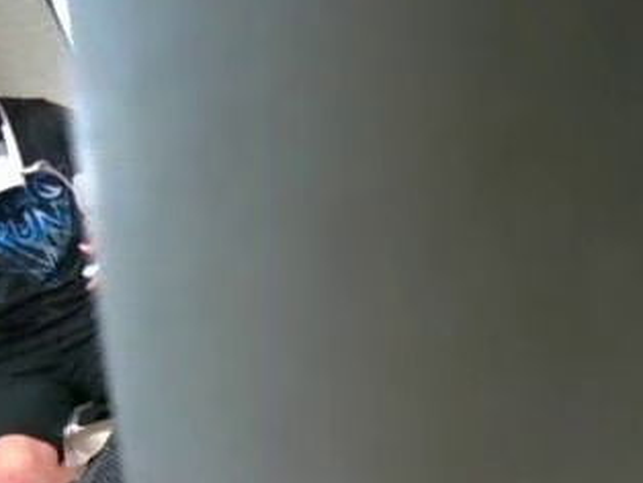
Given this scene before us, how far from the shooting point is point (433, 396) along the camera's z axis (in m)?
0.044

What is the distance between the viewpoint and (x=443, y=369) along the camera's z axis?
43 millimetres

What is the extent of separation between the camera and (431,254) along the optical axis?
42 millimetres

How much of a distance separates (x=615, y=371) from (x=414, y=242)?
0.012 m

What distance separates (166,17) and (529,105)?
0.021m

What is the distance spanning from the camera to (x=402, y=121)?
41 mm

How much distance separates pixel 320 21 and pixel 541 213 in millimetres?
16

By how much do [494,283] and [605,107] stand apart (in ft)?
0.034

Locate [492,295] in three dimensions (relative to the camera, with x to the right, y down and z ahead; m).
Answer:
(0.009, 0.003, 0.043)

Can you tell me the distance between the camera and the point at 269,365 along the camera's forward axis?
0.048 meters

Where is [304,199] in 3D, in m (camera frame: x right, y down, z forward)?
(-0.001, -0.002, 0.046)

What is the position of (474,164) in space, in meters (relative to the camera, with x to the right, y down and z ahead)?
(0.007, -0.004, 0.040)

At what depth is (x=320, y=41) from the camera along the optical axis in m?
0.047

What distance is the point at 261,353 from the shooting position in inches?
1.88

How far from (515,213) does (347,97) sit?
1.0 cm

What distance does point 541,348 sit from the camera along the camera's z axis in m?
0.043

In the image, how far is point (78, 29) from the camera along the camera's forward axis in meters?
0.054
